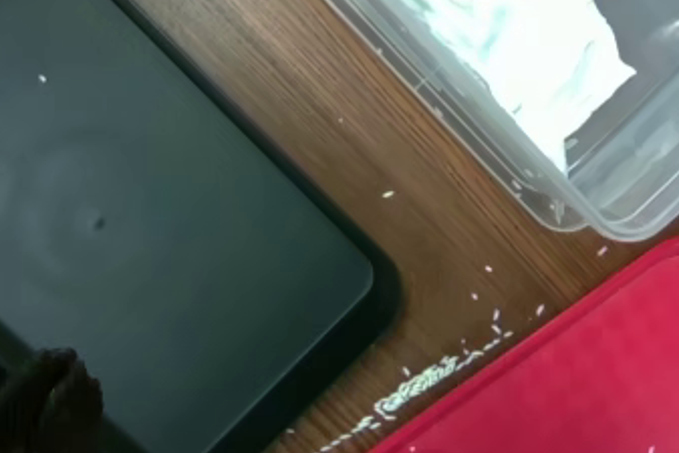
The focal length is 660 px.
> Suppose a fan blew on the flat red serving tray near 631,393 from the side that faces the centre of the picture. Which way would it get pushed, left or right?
right
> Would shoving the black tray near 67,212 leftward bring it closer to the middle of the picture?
no
